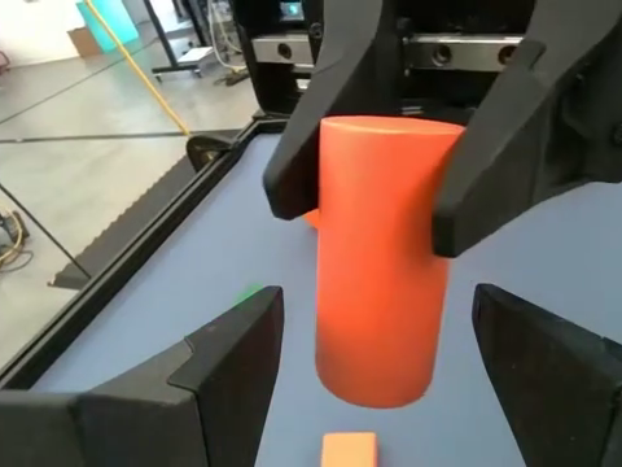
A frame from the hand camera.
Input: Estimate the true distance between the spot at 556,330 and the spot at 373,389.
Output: Around 3.8cm.
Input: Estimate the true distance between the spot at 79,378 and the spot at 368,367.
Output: Around 34.0cm.
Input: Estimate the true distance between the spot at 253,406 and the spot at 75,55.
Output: Around 679.5cm.
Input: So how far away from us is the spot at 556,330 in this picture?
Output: Its depth is about 7.4cm.
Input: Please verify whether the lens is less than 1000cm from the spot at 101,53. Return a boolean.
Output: true
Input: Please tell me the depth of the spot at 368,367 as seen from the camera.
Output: Around 8.6cm.
